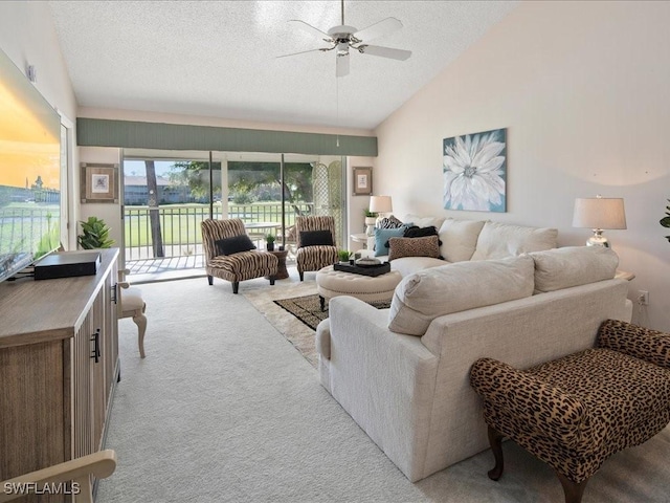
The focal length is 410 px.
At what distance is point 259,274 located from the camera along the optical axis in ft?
17.7

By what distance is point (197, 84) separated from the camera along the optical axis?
5207 millimetres

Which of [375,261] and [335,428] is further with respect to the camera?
[375,261]

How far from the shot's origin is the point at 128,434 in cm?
215

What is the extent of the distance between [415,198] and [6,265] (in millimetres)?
5633

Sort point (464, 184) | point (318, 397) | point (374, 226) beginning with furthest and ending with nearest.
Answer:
1. point (374, 226)
2. point (464, 184)
3. point (318, 397)

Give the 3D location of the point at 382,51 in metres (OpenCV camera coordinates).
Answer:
(0.41, -1.72, 3.50)

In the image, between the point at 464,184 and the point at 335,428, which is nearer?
the point at 335,428

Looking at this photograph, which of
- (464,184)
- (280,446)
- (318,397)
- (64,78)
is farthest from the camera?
(464,184)

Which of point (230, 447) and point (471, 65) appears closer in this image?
point (230, 447)

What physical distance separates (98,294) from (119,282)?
1.46m

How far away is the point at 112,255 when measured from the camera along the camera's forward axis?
256cm

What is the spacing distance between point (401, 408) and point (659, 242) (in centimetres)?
305

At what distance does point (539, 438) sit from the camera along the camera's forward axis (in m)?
1.54

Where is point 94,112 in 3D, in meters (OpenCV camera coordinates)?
(-3.23, -1.87, 5.47)

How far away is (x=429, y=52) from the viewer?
5.10 metres

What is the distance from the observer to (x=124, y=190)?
6.06 metres

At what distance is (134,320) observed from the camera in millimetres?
3051

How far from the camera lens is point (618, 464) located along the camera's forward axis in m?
1.85

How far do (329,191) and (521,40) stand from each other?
4023 mm

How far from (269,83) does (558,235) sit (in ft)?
13.1

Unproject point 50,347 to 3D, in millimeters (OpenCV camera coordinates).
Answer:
(-799, 269, 1143)

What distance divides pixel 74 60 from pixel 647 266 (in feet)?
19.9
